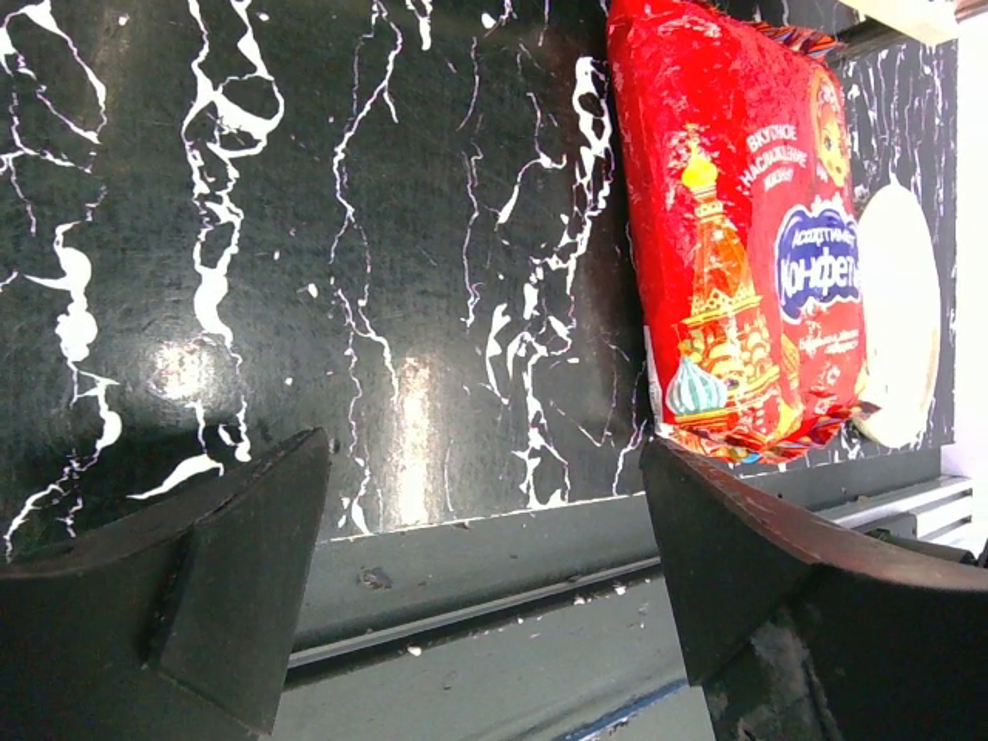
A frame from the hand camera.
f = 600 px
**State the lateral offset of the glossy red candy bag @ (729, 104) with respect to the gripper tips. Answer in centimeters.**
right 10.3cm

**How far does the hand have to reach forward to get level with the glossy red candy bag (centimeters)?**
18.0cm

